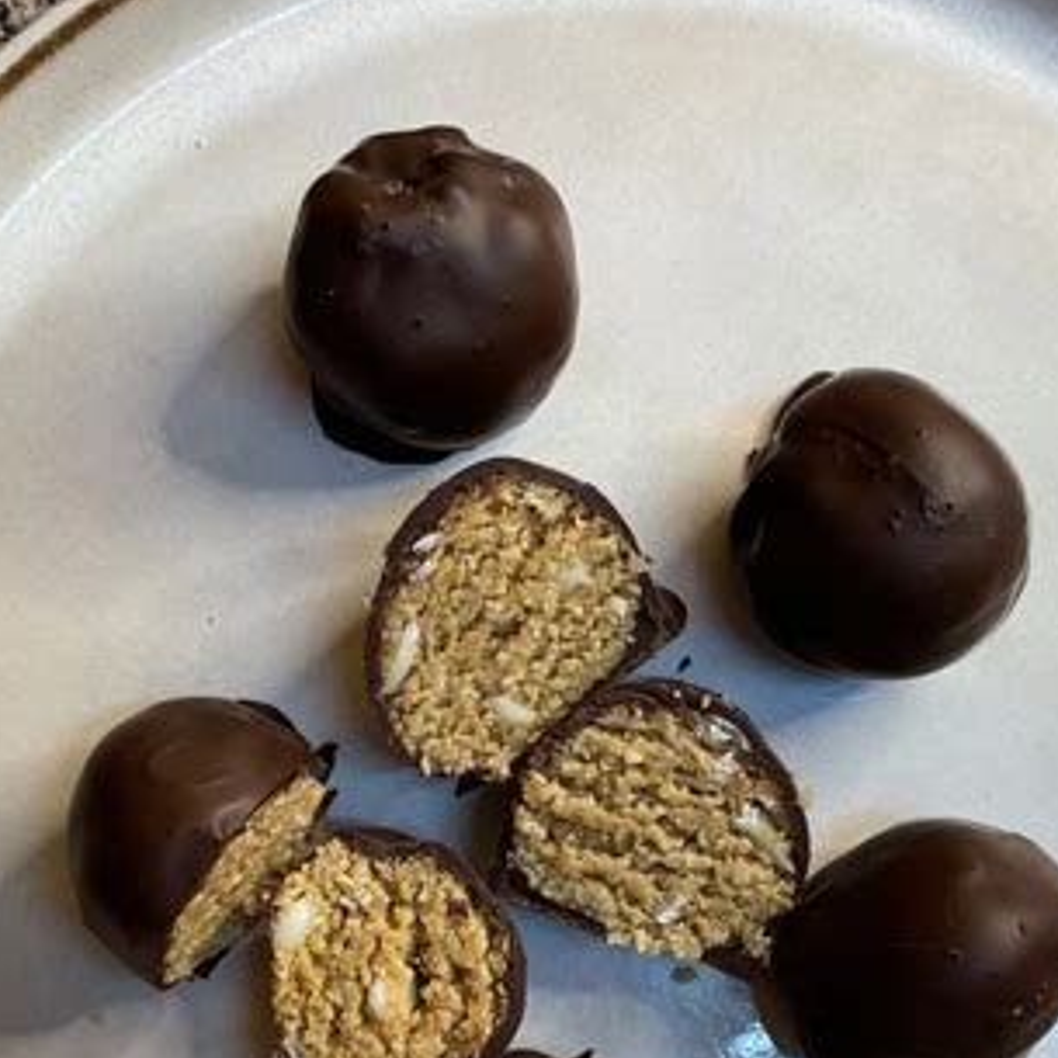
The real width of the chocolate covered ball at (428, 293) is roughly 34 millimetres.
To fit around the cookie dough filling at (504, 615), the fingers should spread 30 millimetres.
